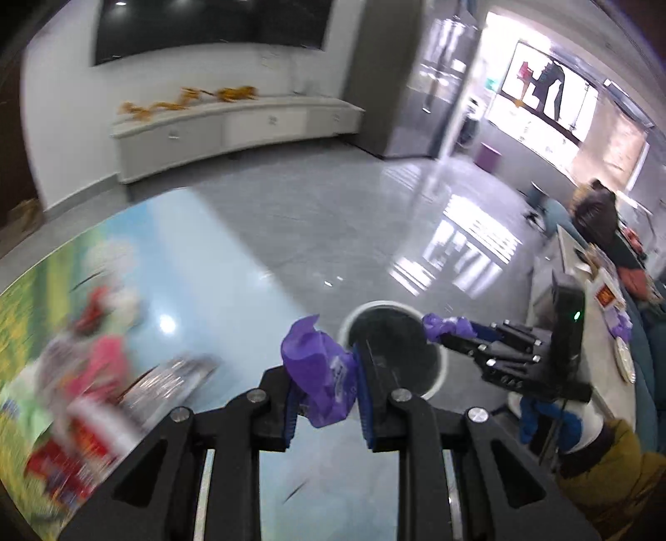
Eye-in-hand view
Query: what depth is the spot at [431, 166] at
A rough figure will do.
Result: Roughly 7 feet.
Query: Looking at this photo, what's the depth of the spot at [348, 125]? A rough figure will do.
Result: About 6 feet.
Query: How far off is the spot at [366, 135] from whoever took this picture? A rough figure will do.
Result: I'd estimate 6 feet.
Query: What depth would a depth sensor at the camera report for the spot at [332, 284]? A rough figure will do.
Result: The camera is 3 feet from the spot at [332, 284].
